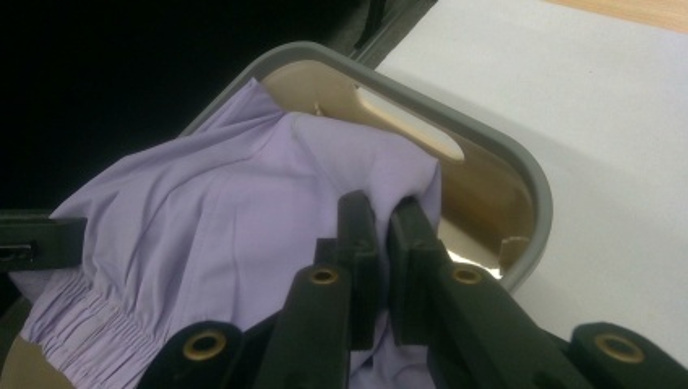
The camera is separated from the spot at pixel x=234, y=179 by 18.2 centimeters.
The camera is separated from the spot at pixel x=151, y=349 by 16.6 centimeters.
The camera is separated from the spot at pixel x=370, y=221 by 9.2 centimeters.
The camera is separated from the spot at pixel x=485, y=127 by 14.3 centimeters.
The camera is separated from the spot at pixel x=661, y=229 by 18.0 centimeters.
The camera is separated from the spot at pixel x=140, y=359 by 16.5 centimeters.
